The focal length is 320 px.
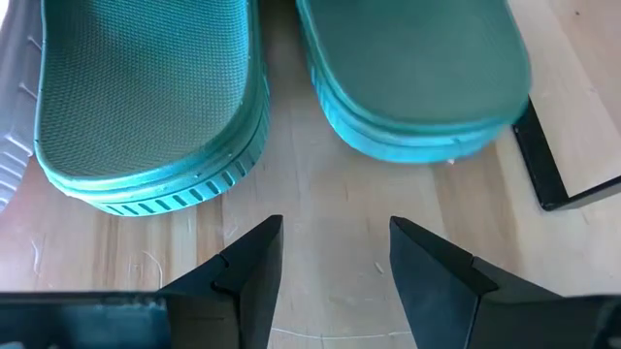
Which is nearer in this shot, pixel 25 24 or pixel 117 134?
pixel 117 134

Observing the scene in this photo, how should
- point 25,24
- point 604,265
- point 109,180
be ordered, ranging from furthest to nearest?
point 25,24 > point 604,265 > point 109,180

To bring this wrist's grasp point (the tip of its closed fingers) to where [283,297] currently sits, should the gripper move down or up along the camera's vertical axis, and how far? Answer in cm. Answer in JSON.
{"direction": "down", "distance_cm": 2.3}

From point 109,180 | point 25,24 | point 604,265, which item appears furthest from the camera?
point 25,24

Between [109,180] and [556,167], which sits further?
[556,167]

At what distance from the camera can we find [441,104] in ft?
0.36

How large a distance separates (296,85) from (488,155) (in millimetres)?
90

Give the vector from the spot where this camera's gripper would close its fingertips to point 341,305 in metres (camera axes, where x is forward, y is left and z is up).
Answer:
(0.000, 0.000, -0.026)

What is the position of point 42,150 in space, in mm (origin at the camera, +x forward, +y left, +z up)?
(100, 87, 9)

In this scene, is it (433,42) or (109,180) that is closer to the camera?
(109,180)

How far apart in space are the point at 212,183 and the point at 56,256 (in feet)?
0.23

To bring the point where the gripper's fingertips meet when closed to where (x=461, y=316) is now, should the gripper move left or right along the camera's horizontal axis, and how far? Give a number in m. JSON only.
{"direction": "right", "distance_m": 0.021}

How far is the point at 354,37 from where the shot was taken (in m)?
0.12

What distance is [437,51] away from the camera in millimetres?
121

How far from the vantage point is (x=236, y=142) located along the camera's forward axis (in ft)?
0.34

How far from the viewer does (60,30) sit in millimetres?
124

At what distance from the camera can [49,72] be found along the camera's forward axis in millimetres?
116

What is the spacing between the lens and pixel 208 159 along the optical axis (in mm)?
98

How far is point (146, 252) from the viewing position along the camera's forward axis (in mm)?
117

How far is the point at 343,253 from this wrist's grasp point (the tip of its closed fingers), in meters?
0.01

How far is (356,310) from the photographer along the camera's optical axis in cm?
10.9

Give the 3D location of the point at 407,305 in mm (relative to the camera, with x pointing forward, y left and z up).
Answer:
(91, -28, -38)

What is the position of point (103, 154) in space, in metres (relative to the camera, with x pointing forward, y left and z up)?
(0.101, 0.068, 0.007)

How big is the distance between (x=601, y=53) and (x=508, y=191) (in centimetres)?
9.4

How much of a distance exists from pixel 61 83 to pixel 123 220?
5.5cm

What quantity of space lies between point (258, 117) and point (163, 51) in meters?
0.05

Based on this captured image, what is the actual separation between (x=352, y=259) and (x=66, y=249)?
0.355 ft
